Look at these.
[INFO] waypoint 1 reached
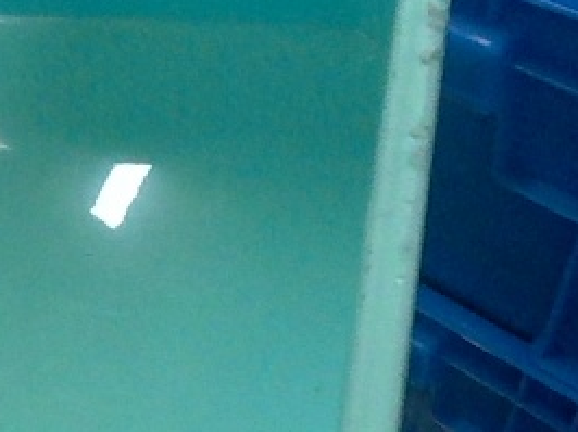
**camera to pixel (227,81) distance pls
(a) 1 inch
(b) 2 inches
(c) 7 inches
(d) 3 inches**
(c)

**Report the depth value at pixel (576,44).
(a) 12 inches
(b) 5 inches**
(a)

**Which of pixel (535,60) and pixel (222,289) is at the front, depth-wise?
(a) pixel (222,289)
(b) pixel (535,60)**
(a)

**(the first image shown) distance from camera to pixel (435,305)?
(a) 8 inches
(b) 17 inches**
(b)

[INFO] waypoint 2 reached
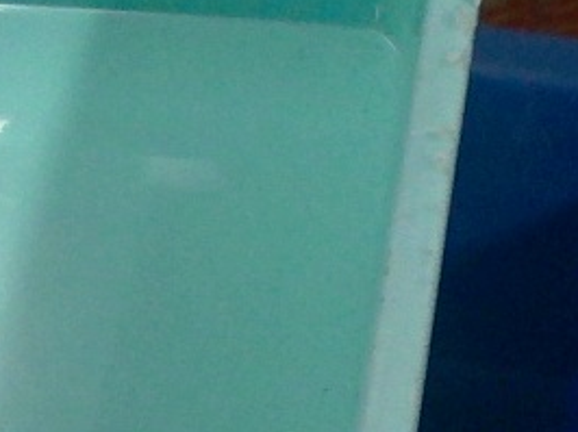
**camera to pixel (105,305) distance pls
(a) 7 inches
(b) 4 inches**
(a)

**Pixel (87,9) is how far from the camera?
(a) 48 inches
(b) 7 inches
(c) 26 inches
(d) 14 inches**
(b)

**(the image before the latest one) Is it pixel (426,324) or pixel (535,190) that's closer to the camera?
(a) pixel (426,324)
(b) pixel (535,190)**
(b)

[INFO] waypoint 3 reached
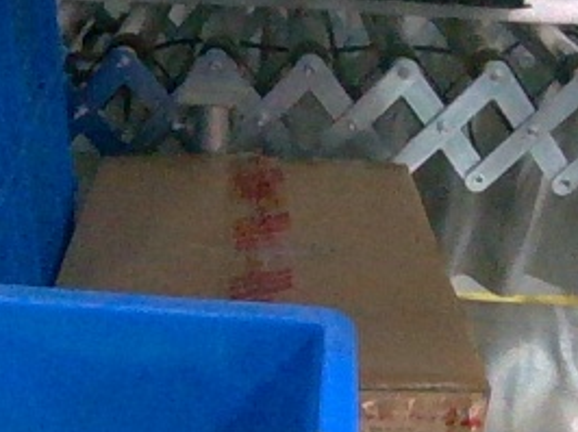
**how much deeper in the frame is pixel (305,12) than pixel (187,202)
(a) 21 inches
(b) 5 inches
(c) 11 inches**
(c)

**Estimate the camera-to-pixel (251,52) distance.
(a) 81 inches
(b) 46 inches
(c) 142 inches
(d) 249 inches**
(b)

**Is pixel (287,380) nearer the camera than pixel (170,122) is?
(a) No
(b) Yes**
(b)

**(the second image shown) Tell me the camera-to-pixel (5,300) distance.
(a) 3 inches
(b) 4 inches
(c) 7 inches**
(c)

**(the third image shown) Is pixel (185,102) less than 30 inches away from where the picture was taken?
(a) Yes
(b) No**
(b)

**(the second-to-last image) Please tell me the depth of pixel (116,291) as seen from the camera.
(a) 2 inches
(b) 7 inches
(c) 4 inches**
(b)

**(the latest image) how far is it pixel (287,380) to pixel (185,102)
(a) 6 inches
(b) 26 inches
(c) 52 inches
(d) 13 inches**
(b)

